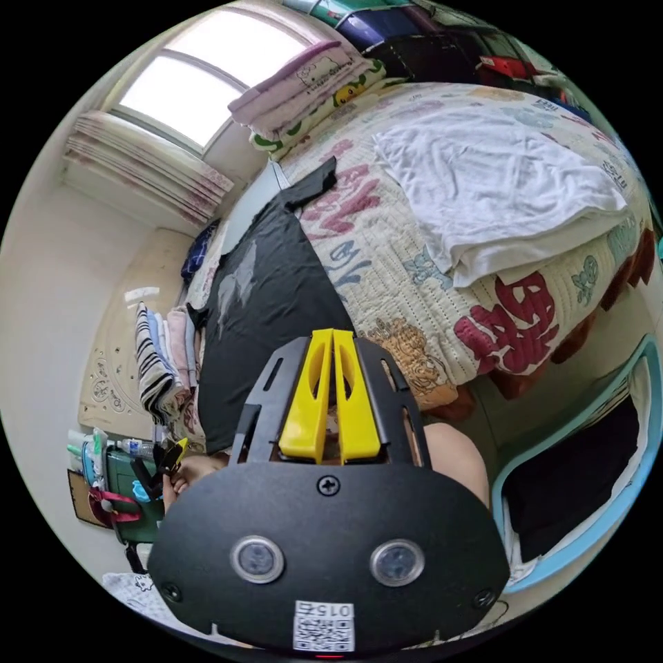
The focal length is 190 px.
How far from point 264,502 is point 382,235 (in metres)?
0.45

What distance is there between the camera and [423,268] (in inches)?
12.11

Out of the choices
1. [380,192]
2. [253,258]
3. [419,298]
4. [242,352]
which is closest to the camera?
[419,298]

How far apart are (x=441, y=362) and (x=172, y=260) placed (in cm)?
299.5

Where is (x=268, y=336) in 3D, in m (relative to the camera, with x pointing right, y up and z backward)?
(-0.160, 0.001, -0.488)

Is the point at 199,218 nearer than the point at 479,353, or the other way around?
the point at 479,353

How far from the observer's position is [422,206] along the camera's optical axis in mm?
290

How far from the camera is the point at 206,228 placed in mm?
2057

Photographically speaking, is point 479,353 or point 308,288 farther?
point 308,288

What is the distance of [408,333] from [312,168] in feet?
2.95

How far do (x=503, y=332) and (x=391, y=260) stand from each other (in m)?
0.23

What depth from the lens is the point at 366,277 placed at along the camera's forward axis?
37.7 centimetres

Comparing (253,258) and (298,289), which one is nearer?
(298,289)

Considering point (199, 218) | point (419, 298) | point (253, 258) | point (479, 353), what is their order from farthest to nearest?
point (199, 218)
point (253, 258)
point (419, 298)
point (479, 353)

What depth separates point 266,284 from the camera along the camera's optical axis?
0.57 metres

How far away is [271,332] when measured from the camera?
1.605 feet

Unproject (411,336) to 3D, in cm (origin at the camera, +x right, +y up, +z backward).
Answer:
(13.1, 0.1, -30.0)

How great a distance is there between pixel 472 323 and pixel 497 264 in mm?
94

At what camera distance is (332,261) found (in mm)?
454

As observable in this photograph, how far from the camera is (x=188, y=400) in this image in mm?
824

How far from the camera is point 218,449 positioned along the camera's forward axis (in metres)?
0.52

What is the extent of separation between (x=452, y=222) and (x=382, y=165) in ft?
1.14

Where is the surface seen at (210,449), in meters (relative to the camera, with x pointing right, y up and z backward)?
(-0.425, -0.401, -0.543)
